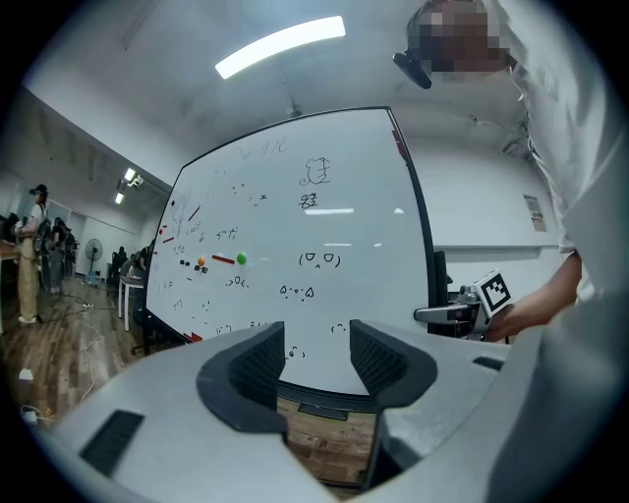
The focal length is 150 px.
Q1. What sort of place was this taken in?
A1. An indoor workspace with a wooden-looking floor

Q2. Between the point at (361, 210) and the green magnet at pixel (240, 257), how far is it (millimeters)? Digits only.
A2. 343

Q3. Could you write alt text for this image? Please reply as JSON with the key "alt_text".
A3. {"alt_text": "Fisheye view past two dark gripper jaws toward a whiteboard with doodled faces and colorful magnets in a busy room"}

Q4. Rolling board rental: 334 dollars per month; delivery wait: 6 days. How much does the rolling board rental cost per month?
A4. 334 dollars

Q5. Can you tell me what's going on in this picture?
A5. A gripper's jaws point toward a whiteboard covered in doodles and magnets, while a person in a white top stands close by on the right and other people are in the background.

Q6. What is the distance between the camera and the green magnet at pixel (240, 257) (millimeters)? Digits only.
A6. 387

